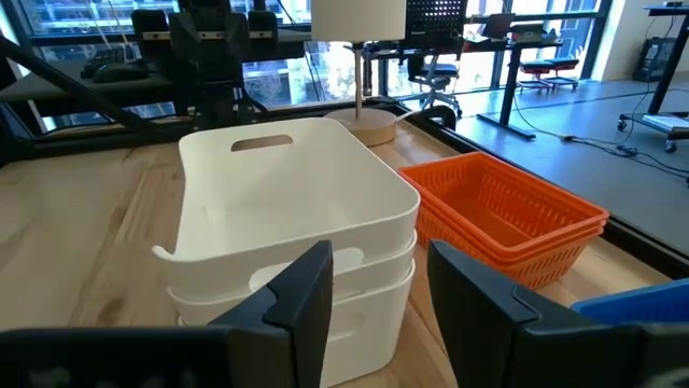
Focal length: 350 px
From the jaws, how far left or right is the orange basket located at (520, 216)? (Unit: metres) Centering the tool tip on the orange basket located at (520, 216) calls for a sideways translation of 0.164 metres to the right.
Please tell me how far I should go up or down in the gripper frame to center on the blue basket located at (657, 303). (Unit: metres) For the arm to point straight at the blue basket located at (657, 303), its up/down shift in the gripper frame is 0.077 metres down.
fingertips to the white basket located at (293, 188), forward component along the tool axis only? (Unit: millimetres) For the fingertips to be even with the white basket located at (293, 188), the arm must advance 248 millimetres.
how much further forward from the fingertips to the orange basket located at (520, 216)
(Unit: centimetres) For the fingertips to be even with the orange basket located at (520, 216), the arm must advance 23.1 centimetres.
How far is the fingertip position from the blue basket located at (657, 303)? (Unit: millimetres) Straight-line range from the fingertips to the blue basket located at (657, 303): 203 millimetres.
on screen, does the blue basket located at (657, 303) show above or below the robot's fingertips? The blue basket located at (657, 303) appears below the robot's fingertips in the picture.
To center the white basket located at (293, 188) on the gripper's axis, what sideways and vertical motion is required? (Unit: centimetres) The alignment correction needed for the white basket located at (293, 188) in gripper coordinates is 7.0 centimetres to the left and 6.5 centimetres down.
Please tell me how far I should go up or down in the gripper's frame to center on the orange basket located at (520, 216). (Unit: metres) The up/down offset of the orange basket located at (520, 216) from the tool axis, in gripper coordinates, is 0.089 metres down.
